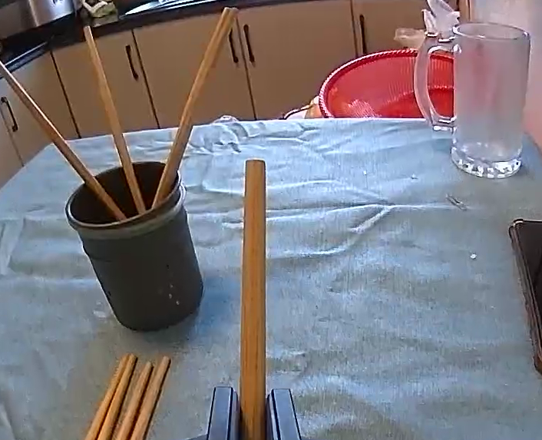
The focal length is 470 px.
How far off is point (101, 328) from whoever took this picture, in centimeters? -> 34.2 cm from the camera.
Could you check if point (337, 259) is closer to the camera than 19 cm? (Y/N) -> N
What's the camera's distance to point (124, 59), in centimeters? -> Roughly 155.2 cm from the viewpoint.
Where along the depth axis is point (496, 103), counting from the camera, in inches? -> 16.5 in.
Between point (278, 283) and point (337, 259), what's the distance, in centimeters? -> Straight line: 5.3 cm.
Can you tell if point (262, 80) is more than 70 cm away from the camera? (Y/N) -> Y
